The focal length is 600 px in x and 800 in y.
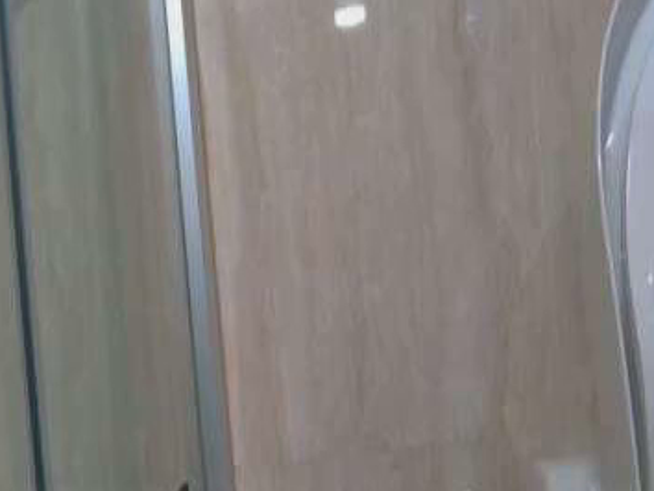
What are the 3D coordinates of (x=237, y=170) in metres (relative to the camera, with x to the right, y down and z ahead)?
(-0.123, -0.074, 0.813)

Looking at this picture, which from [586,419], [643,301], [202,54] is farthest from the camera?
[202,54]

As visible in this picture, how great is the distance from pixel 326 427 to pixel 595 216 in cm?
39.3

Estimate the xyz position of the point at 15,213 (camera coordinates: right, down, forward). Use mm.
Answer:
(-216, -16, 410)

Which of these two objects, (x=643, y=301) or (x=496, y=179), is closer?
(x=643, y=301)

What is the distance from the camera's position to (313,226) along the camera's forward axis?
791 millimetres

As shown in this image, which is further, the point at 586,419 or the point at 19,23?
the point at 586,419

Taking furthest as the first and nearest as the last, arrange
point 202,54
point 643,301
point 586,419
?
point 202,54
point 586,419
point 643,301

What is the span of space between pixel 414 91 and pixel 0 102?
1.714ft

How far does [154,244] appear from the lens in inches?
29.04

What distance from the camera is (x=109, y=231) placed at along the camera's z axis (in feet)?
1.945

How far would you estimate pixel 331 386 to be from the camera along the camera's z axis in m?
0.757

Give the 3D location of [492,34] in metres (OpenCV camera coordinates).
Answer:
(0.210, -0.202, 0.799)

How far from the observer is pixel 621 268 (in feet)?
1.412

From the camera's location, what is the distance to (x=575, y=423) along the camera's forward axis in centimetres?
71.9

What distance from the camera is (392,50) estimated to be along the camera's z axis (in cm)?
81.3

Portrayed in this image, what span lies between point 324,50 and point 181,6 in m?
0.194

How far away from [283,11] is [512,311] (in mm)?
425

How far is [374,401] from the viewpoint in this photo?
0.748m

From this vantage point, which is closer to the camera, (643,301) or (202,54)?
(643,301)

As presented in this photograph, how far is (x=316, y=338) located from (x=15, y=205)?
425 millimetres

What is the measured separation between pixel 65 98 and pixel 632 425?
1.576ft

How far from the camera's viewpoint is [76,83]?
0.541 m
